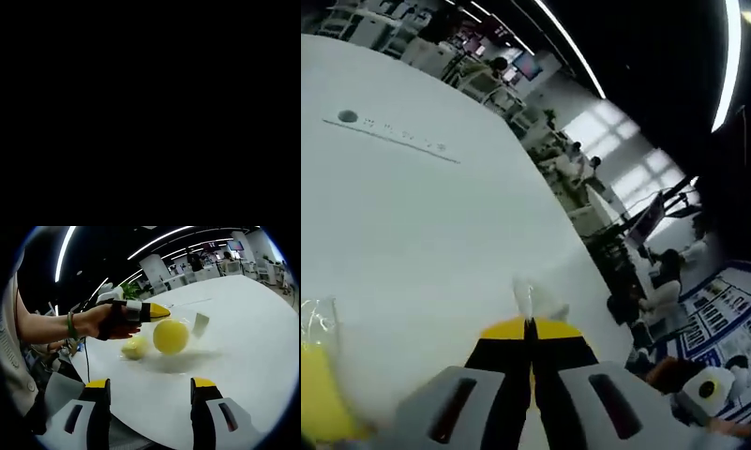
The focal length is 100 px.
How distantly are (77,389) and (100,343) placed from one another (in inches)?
19.16

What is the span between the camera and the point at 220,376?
0.469 feet

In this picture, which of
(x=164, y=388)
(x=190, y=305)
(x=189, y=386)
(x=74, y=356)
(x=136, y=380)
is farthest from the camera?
(x=74, y=356)

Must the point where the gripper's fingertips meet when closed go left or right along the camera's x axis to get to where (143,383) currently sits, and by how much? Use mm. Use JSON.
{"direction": "left", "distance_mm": 28}

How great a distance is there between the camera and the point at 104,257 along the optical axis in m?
2.681

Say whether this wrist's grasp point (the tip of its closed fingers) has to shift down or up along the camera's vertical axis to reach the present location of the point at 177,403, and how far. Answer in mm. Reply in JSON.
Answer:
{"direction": "down", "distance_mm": 70}

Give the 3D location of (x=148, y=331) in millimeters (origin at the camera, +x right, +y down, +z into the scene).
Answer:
(-8, -22, 454)

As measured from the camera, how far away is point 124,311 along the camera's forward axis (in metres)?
0.203

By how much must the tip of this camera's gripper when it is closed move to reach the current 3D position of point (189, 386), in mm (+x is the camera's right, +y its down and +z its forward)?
(66, 43, 38)

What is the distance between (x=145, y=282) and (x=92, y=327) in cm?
549.1

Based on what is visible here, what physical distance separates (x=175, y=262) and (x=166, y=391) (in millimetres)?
5895

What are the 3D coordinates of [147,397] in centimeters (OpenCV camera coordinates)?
(-0.5, 13.5, 18.9)

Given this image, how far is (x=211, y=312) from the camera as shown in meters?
0.320

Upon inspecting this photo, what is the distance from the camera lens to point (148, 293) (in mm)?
4424

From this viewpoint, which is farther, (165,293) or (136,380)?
(165,293)

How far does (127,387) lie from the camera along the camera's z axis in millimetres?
240

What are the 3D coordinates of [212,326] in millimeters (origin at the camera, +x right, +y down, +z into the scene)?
(193, -29, 260)

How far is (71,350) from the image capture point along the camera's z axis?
1104mm

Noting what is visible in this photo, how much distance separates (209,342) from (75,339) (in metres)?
0.330

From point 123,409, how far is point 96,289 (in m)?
6.025

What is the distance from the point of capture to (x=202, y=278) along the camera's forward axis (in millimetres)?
2117

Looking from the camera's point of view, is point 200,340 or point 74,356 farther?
point 74,356

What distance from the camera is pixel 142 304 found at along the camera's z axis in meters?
0.206

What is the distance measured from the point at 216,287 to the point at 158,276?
498.8 centimetres

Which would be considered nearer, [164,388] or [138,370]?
[164,388]

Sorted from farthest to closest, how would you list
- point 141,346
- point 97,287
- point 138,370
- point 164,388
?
point 97,287, point 141,346, point 138,370, point 164,388

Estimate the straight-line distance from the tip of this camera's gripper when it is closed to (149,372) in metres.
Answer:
0.131
